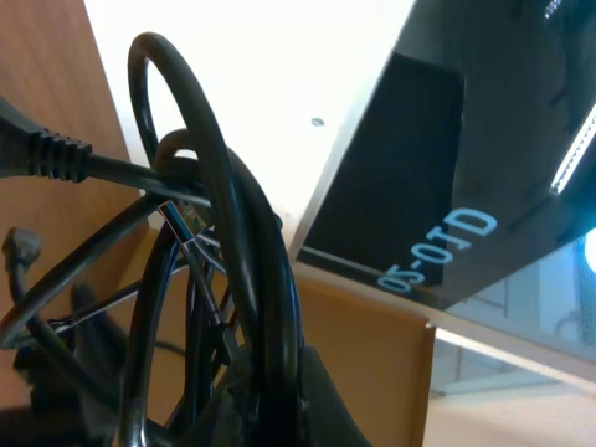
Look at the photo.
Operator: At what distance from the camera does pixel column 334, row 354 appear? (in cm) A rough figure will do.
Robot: 94 centimetres.
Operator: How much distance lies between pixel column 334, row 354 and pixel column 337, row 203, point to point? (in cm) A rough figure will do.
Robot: 38 centimetres.
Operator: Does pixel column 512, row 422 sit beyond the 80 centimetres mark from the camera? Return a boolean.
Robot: True
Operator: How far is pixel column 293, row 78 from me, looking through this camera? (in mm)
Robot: 520 millimetres.
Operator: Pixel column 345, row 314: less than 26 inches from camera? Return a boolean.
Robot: False
